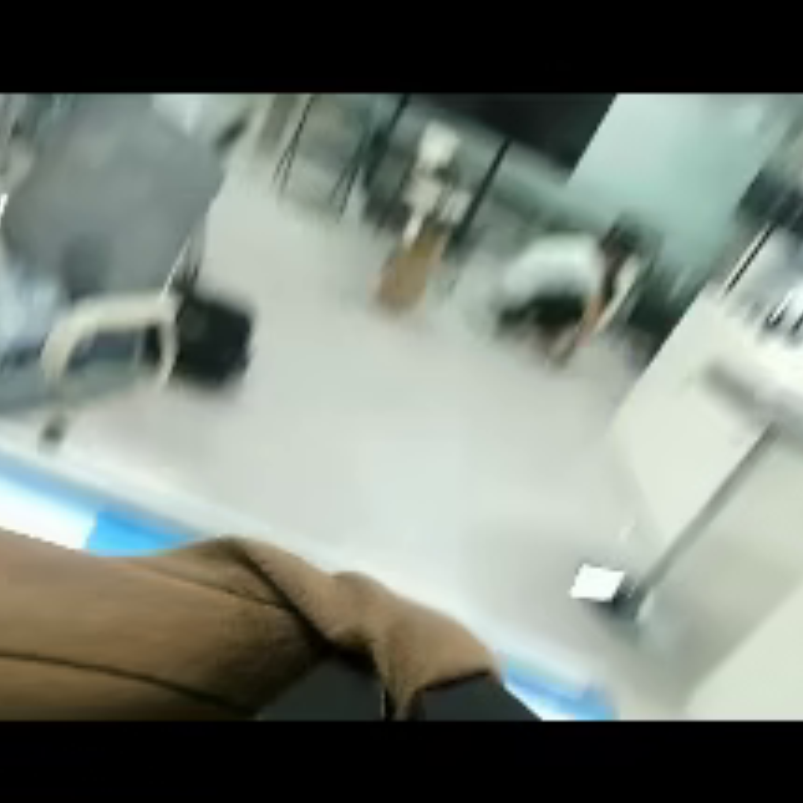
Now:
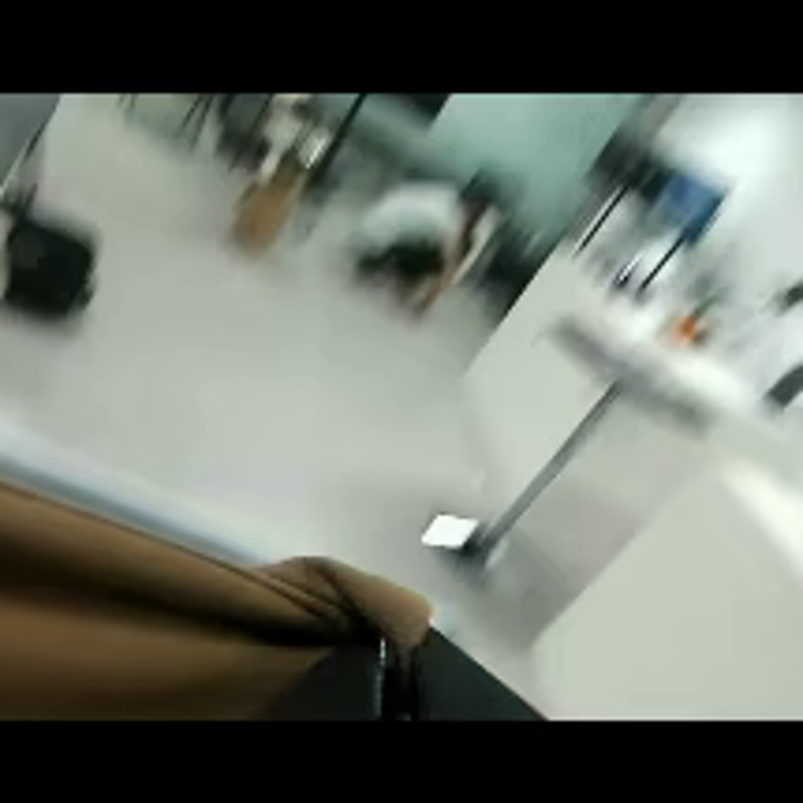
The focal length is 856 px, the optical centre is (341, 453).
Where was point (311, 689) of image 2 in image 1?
on the gripper
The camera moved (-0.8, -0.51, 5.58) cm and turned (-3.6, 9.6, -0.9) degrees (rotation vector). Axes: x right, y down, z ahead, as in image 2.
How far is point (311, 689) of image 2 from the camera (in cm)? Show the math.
Match in image 1: it moves with the camera, so can't triangulate
Estimated depth ≈ 14.8 cm
